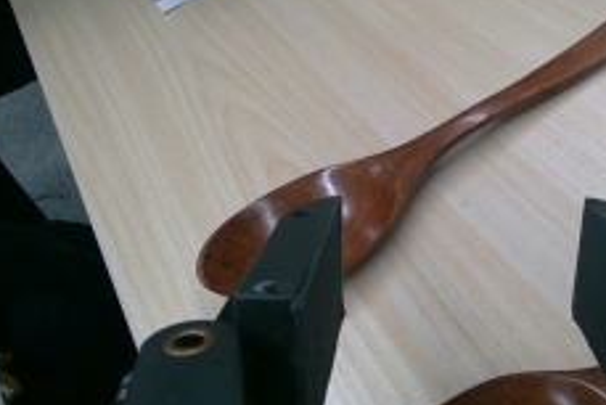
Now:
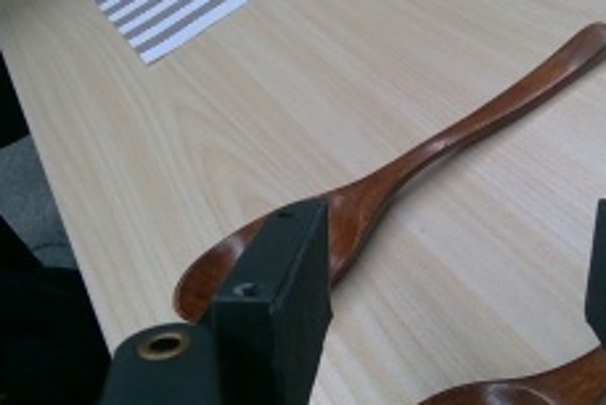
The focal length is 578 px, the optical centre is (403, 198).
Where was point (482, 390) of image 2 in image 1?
[531, 381]
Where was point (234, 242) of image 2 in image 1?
[260, 207]
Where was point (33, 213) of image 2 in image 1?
[34, 163]
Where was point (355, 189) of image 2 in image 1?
[391, 157]
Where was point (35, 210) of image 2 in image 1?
[37, 160]
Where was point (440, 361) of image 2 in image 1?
[483, 345]
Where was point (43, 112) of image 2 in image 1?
[52, 61]
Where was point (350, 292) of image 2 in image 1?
[384, 267]
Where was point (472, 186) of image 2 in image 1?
[517, 159]
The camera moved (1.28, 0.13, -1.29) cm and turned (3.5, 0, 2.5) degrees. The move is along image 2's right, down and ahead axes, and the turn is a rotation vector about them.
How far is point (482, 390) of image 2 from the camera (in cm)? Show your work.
Same point in image 1: (531, 381)
Lens distortion: small
Corrected for the turn = (531, 381) rotated by (-3.5, 0, -2.5) degrees = (543, 415)
Parallax in x = 543 - 482 = 61 px
Pixels from centre = 543 - 403 = 140 px
Depth = (focal length * move right - pixels from centre * move ahead) / parallax = (578 * 1.28 - 140 * (-1.29)) / 61 = (739.84 - (-180.6)) / 61 = 920.44 / 61 = 15.1 cm
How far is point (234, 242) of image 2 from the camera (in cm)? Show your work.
Same point in image 1: (260, 207)
Lens distortion: small
Corrected for the turn = (260, 207) rotated by (-3.5, 0, -2.5) degrees = (261, 249)
Parallax in x = 261 - 234 = 27 px
Pixels from centre = 261 - 403 = -142 px
Depth = (focal length * move right - pixels from centre * move ahead) / parallax = (578 * 1.28 - (-142) * (-1.29)) / 27 = (739.84 - 183.18) / 27 = 556.66 / 27 = 20.6 cm
